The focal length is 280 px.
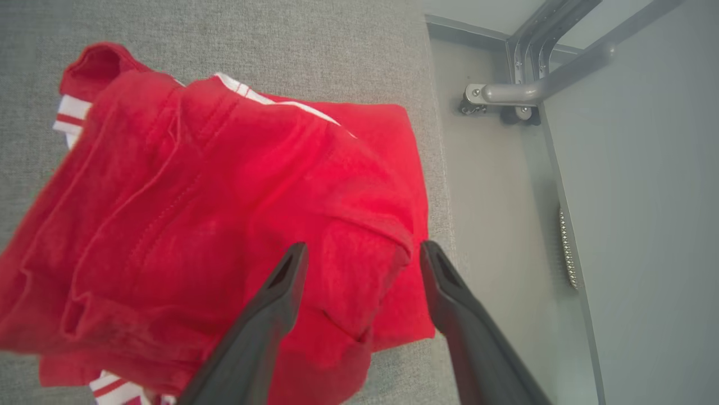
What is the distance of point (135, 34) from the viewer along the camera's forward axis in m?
0.152

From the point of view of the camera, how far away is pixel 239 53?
165 mm

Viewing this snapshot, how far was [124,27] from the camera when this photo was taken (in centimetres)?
15.2

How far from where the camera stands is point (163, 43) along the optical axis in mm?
155

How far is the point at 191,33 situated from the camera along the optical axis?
0.524 feet

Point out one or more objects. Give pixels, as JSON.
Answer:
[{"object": "garment", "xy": [225, 225]}]

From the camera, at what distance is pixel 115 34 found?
15.1cm

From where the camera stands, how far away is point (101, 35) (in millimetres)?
148
